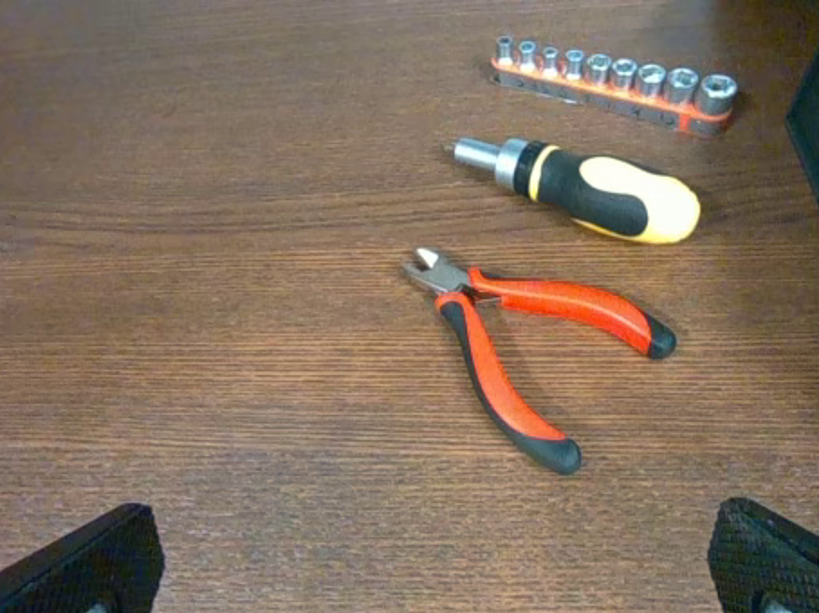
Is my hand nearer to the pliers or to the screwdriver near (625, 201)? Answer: pliers
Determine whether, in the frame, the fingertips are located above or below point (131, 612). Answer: above
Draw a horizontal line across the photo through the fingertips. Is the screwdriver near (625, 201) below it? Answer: no
